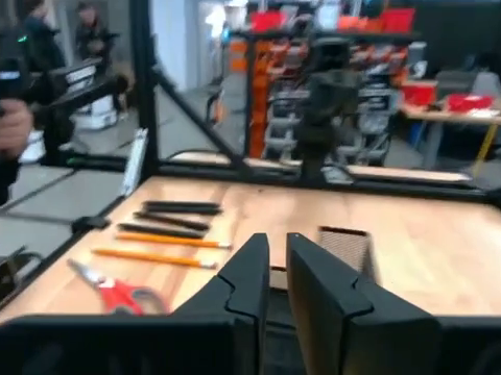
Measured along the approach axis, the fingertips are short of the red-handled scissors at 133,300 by 8 inches.
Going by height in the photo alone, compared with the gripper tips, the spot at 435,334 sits lower.
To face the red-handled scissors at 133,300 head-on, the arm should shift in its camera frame down.
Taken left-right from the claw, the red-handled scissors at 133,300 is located 5 inches to the left.
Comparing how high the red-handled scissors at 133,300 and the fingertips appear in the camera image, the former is lower.
